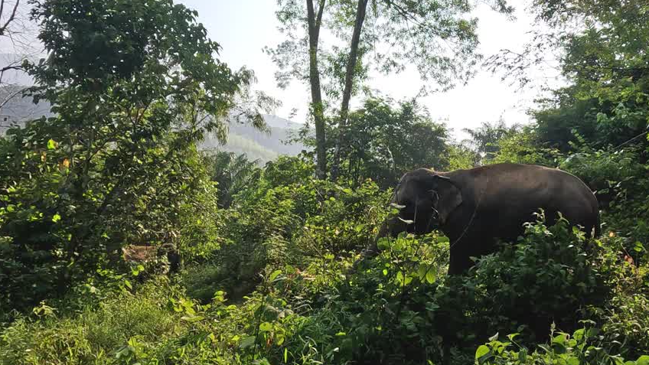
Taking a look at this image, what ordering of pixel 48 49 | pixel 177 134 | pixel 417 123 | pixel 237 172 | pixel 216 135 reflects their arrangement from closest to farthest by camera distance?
pixel 177 134 < pixel 216 135 < pixel 48 49 < pixel 417 123 < pixel 237 172

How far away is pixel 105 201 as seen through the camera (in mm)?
6878

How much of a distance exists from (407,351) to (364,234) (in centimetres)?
302

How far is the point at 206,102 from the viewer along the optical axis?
825 centimetres

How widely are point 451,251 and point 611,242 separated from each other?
6.87ft

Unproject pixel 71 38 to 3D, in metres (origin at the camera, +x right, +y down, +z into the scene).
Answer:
(-5.73, -3.31, 11.30)

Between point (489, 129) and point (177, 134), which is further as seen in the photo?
point (489, 129)

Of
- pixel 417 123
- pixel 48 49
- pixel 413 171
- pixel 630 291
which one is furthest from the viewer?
pixel 417 123

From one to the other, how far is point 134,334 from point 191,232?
3.55 meters

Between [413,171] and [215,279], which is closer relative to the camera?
[413,171]

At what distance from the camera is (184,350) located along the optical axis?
151 inches

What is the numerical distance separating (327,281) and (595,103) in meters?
13.5

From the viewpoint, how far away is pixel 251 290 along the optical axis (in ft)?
28.4

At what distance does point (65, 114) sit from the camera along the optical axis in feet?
22.5

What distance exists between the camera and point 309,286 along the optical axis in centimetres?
494

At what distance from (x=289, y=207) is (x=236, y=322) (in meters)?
5.02

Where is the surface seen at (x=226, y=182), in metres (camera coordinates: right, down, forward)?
(-4.86, 0.03, 23.66)

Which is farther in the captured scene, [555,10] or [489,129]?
[489,129]

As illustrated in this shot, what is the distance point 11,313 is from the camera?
543 cm

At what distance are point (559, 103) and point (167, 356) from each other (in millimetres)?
16037

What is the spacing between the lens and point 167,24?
1161 cm

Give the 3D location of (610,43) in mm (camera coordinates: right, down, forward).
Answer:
(6447, -3133, 9187)

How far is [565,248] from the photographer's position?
3.83 m
